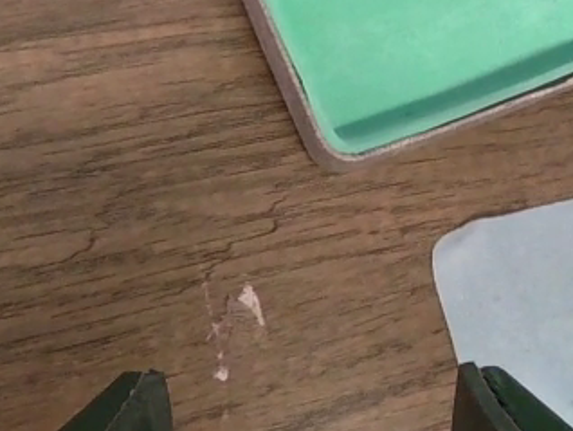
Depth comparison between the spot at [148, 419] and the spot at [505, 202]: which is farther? the spot at [505, 202]
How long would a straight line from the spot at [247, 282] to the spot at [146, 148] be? around 42 mm
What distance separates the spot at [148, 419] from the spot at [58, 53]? around 123 mm
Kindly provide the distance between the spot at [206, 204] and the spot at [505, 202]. around 82 mm
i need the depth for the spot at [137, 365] around 169 mm
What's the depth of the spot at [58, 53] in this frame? around 181 mm
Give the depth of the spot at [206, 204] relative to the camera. around 180 mm
